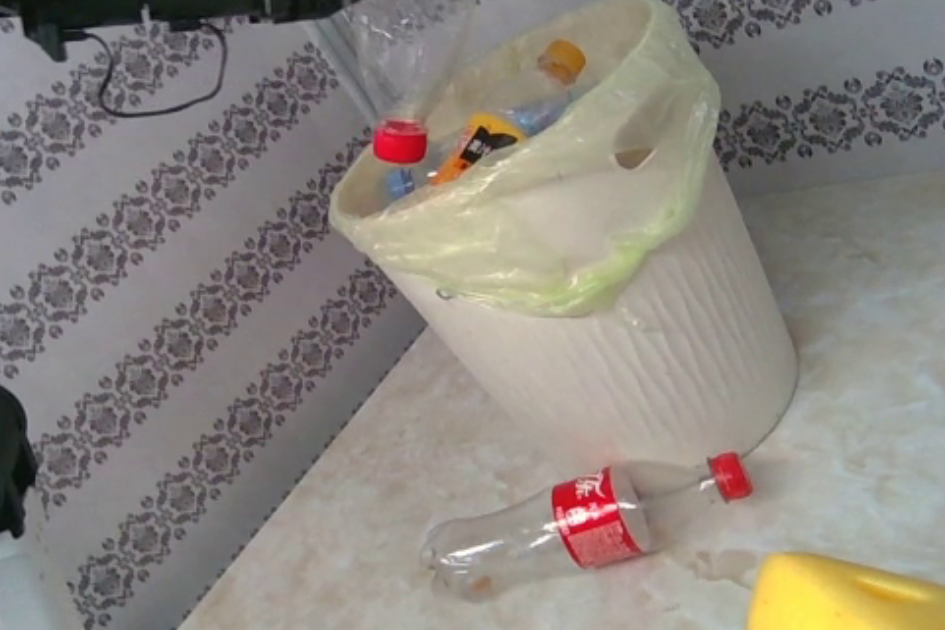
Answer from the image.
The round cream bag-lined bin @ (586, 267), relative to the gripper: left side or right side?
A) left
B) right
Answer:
B)
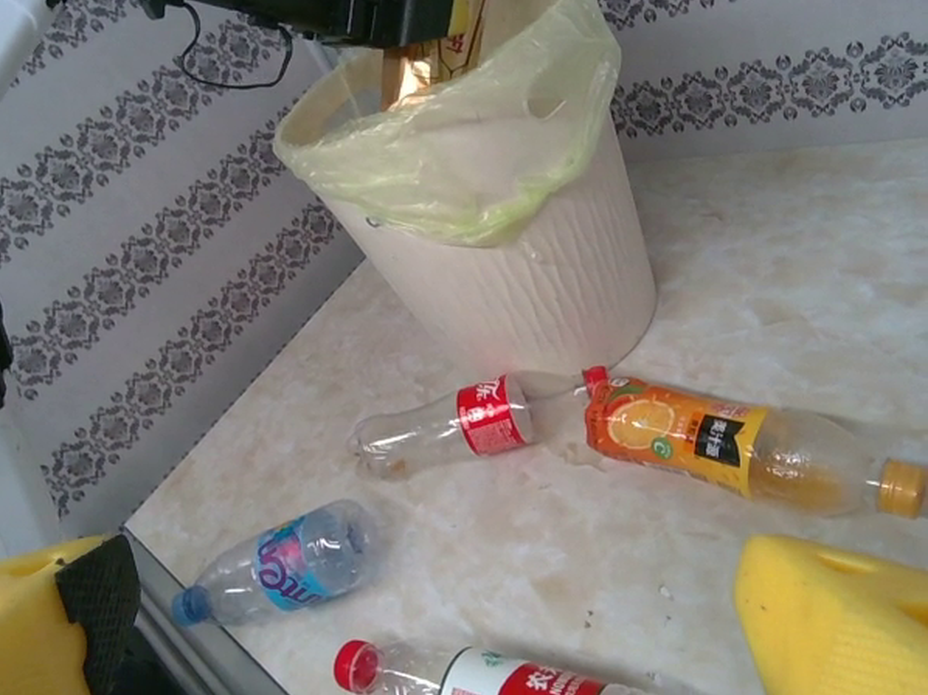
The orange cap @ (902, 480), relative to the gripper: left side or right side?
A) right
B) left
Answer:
A)
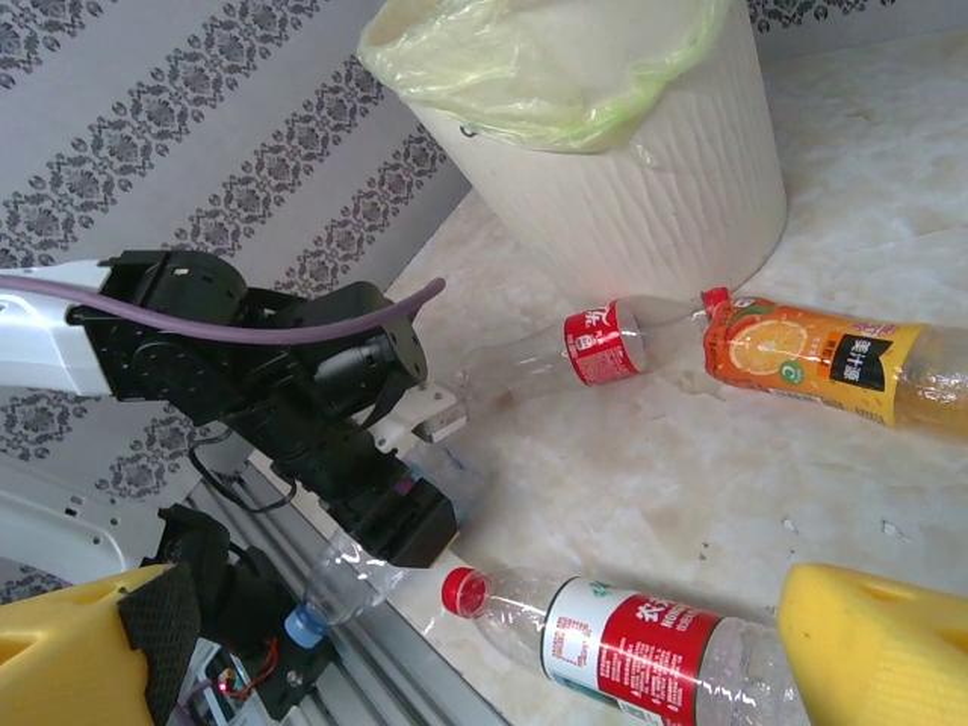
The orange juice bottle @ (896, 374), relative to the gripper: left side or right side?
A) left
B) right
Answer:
B)
